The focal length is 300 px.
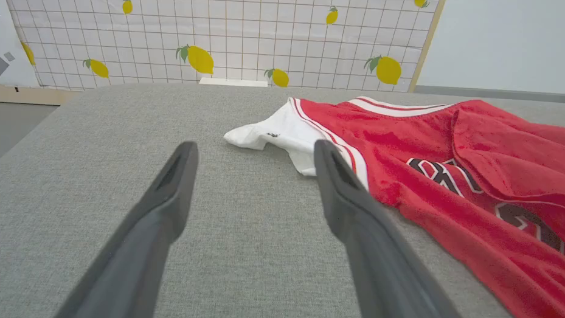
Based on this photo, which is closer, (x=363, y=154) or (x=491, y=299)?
(x=491, y=299)

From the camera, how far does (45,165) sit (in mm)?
263

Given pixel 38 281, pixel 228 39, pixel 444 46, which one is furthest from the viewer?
pixel 444 46

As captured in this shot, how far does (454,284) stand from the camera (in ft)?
0.699

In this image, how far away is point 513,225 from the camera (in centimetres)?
22.8

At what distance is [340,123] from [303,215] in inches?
4.89

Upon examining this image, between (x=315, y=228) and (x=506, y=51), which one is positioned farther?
(x=506, y=51)

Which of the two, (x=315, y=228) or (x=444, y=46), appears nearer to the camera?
(x=315, y=228)

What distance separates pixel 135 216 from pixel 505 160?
11.40 inches

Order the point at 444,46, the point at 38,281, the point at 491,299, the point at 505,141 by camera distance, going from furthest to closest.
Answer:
the point at 444,46 → the point at 505,141 → the point at 491,299 → the point at 38,281

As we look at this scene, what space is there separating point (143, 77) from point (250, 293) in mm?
902

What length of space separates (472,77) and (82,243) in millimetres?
1340

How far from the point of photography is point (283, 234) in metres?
0.226

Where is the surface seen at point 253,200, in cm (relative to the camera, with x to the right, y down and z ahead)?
(-2.4, 3.4, 24.7)

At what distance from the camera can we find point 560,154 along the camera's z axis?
258 mm

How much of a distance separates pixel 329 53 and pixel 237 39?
0.280 meters

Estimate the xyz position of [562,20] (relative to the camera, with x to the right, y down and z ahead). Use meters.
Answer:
(0.961, -0.475, 1.044)

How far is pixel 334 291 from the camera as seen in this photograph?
0.658 feet

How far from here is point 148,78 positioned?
90.6 centimetres

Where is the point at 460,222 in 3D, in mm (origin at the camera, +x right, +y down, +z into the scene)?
(130, 46, 238)

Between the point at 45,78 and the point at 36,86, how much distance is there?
0.055m

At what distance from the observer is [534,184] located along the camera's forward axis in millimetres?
245

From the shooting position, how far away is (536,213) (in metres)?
0.246
